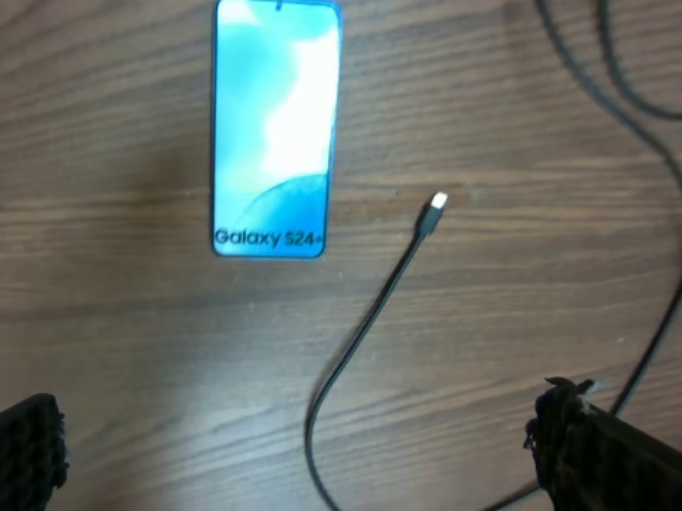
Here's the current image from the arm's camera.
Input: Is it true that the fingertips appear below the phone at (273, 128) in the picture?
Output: Yes.
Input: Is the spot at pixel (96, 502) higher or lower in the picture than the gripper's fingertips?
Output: Lower.
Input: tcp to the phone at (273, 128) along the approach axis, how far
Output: 22.1cm.
